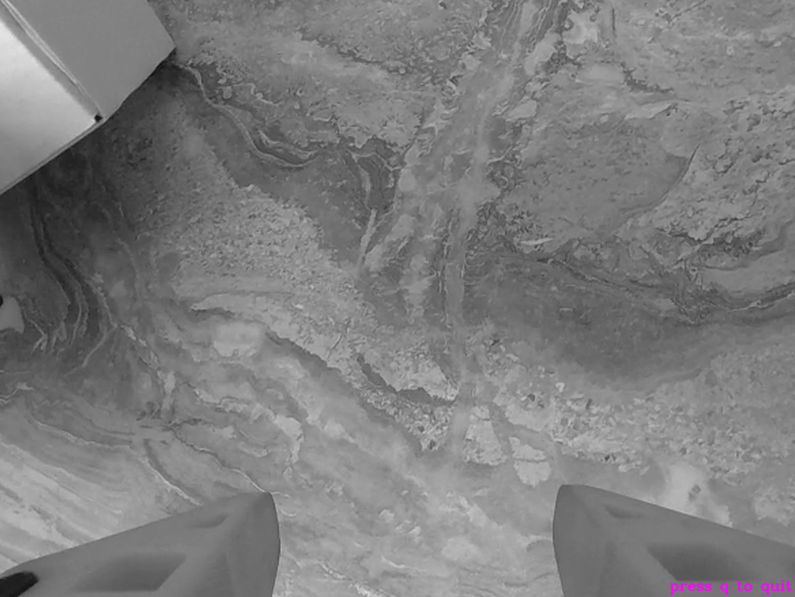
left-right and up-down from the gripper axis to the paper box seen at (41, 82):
left by 115 mm and up by 67 mm
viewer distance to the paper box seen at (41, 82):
163 mm
